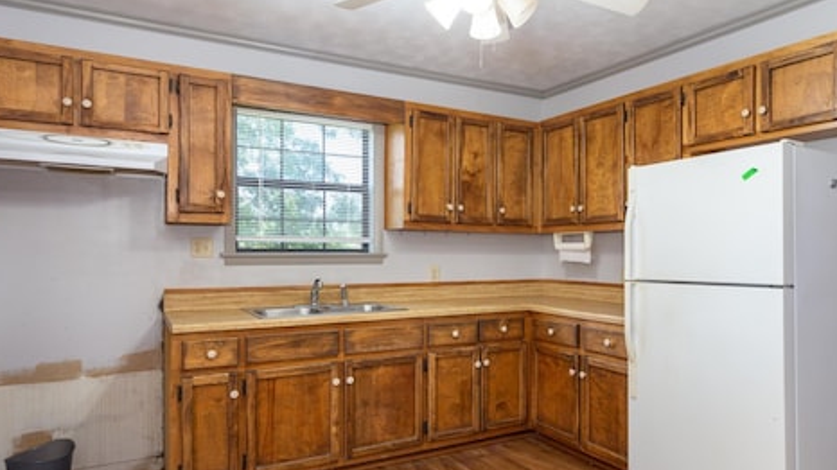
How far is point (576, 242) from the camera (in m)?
4.39
